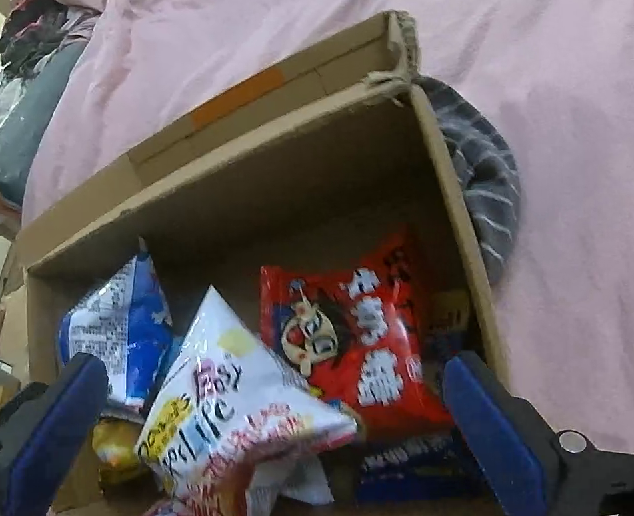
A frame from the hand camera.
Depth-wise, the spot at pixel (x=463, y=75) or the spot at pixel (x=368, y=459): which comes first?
The spot at pixel (x=368, y=459)
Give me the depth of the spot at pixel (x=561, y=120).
0.247 m
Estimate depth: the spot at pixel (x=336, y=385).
0.174 m
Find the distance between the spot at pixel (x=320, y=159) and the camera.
0.186 m
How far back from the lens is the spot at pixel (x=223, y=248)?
0.277 m
